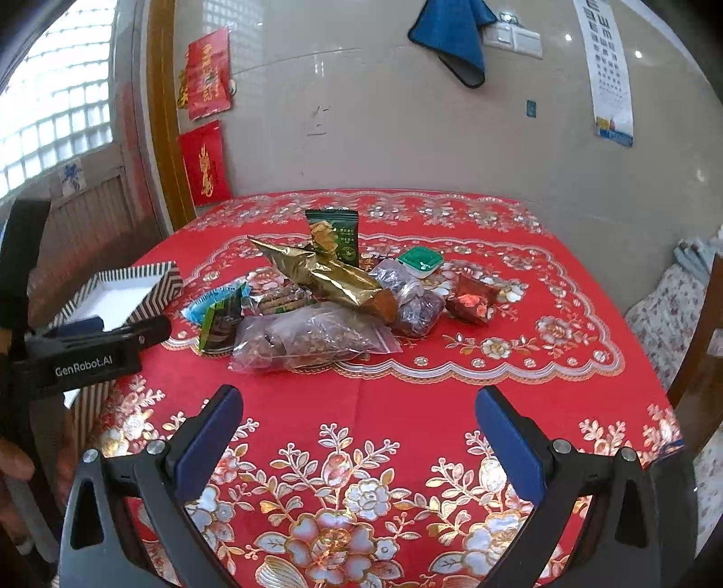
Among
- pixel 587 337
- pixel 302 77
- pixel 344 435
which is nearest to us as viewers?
pixel 344 435

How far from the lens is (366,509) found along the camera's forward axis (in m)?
0.134

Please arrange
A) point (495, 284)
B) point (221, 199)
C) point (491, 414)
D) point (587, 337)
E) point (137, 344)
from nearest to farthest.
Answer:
1. point (491, 414)
2. point (137, 344)
3. point (587, 337)
4. point (495, 284)
5. point (221, 199)

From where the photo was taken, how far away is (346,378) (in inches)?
8.57

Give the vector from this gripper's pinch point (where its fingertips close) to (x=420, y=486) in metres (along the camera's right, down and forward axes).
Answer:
(0.037, 0.076, 0.015)

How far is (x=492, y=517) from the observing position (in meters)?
0.118

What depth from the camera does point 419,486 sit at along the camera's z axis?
0.144 meters

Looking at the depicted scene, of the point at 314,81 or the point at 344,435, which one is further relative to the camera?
the point at 314,81

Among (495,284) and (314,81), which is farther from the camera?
(314,81)

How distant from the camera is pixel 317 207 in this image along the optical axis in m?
0.571

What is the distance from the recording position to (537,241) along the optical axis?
0.414 metres

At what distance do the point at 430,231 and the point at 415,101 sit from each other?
1.249 feet

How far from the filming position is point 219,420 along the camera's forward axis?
85 mm

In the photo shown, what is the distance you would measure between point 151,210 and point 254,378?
775 mm

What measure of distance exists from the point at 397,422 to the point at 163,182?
89.5 cm

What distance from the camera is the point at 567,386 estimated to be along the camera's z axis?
0.185m

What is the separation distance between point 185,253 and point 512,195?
2.569 feet

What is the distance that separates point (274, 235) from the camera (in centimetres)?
45.7

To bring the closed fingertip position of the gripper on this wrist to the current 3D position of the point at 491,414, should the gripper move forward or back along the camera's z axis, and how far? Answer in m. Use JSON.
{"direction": "back", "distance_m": 0.039}

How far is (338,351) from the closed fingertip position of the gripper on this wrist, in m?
0.091

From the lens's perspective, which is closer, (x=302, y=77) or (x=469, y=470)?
(x=469, y=470)

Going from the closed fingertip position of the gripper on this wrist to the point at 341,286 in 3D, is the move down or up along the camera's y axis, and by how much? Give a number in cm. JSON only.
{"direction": "up", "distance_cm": 5.2}

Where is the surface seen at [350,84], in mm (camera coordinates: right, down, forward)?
(-19, -539, 525)

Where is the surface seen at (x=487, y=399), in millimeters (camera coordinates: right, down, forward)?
(50, 37, 96)

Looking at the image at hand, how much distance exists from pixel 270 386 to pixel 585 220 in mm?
908

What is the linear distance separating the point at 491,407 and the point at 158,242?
3.088 feet

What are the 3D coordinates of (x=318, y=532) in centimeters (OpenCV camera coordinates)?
(-2.3, 13.3, 12.1)
